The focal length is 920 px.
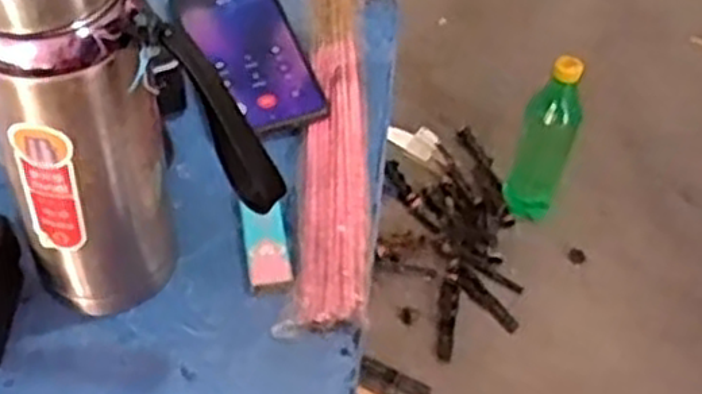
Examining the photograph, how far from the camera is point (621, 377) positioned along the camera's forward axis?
3.172 ft

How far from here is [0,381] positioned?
48.5 cm

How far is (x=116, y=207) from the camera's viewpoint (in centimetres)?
46.9

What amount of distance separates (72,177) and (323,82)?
0.787ft

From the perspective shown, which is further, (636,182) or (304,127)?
(636,182)

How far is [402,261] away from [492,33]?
1.223 feet

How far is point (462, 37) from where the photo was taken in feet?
4.023

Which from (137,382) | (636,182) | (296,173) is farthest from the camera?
(636,182)

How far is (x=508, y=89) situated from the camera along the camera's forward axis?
1.199 m

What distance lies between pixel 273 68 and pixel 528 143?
44.9 centimetres

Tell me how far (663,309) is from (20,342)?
0.717 m

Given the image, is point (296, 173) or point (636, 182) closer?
point (296, 173)

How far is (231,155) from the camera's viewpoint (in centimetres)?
40.3

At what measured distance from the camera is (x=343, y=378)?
49.8 cm

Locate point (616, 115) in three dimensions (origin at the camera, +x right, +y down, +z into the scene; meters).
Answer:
(0.328, -0.102, 1.145)

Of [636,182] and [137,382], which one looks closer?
[137,382]

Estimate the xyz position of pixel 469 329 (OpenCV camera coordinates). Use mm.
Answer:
(125, 140, 992)

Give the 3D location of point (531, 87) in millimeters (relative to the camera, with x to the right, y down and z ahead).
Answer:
(234, -143, 1196)

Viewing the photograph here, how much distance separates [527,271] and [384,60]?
0.452 m

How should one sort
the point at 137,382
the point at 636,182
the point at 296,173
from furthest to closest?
the point at 636,182 → the point at 296,173 → the point at 137,382

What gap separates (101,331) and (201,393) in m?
0.067

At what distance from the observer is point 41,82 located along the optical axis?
381 millimetres

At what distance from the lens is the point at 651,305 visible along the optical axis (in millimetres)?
1005
